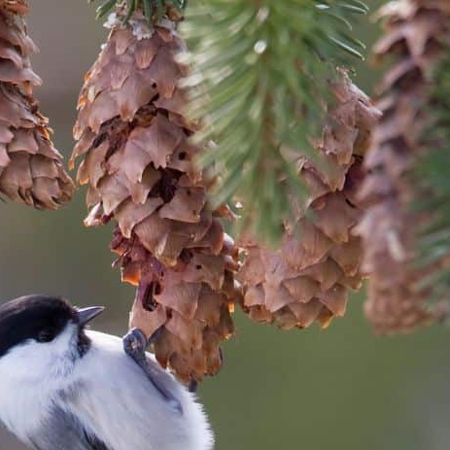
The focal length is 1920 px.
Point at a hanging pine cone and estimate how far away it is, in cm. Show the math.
Pixel: (155, 196)
Endpoints: (117, 21), (200, 378)
Apparent size = √((200 - 117)² + (378 - 21)²) = 367 px
Real size ≈ 10.0 cm
Depth = focal length · real size / apparent size = 1920 · 10.0 / 367 = 52.3 cm
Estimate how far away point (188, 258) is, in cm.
53.9
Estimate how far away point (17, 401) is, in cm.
73.3
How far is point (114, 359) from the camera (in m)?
0.731
